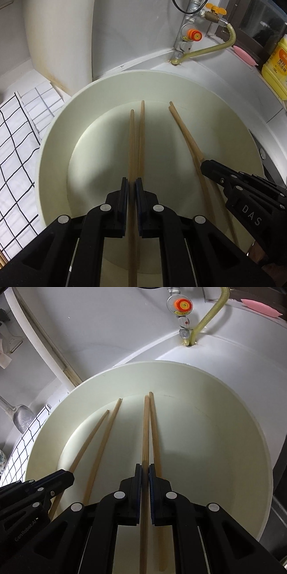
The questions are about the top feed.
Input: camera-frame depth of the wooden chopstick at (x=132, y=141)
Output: The wooden chopstick at (x=132, y=141) sits about 7.0 in away.
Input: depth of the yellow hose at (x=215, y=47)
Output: The yellow hose at (x=215, y=47) sits about 9.7 in away.
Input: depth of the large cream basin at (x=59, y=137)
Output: The large cream basin at (x=59, y=137) sits about 4.7 in away.
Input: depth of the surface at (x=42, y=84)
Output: The surface at (x=42, y=84) sits about 8.2 in away.
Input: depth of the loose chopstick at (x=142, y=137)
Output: The loose chopstick at (x=142, y=137) sits about 7.3 in away.
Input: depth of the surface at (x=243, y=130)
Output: The surface at (x=243, y=130) sits about 7.2 in away.
